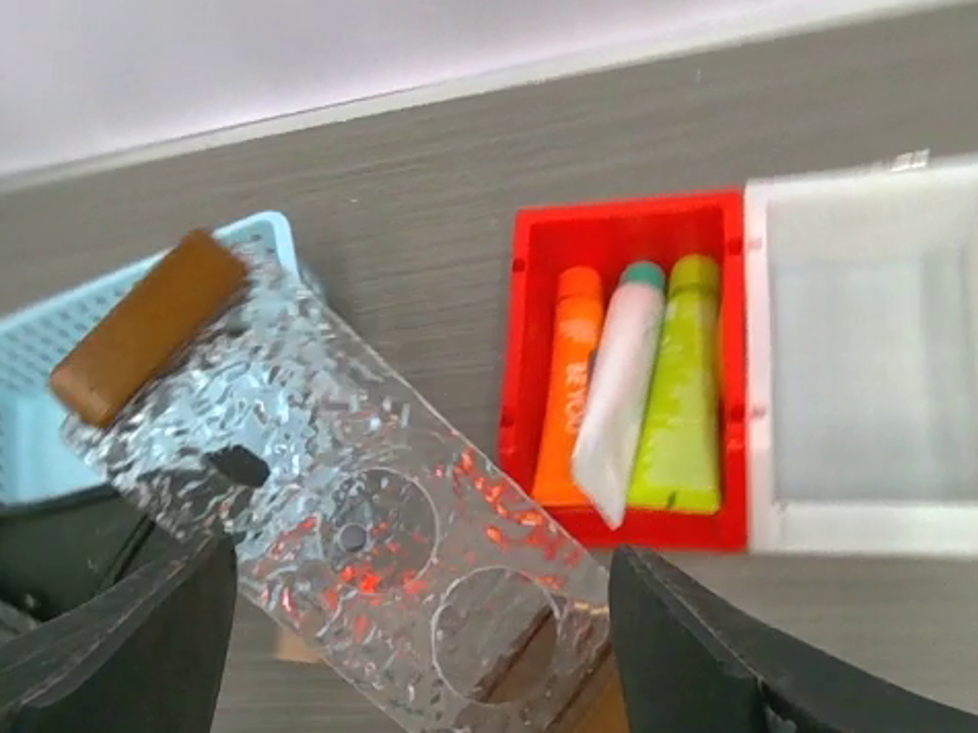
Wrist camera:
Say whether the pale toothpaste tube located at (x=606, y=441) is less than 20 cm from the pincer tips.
No.
